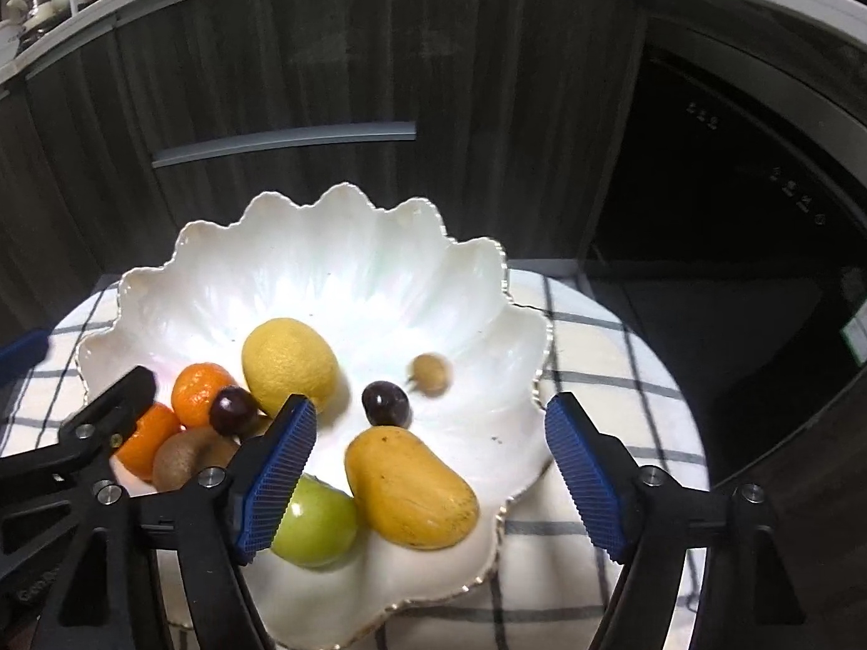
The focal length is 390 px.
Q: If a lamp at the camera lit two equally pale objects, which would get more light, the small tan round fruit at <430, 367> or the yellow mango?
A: the yellow mango
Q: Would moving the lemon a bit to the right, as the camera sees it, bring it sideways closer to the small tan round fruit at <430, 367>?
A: yes
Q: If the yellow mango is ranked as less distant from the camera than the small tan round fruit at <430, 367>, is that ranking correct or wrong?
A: correct
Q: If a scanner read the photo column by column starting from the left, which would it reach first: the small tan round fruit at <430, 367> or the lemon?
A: the lemon
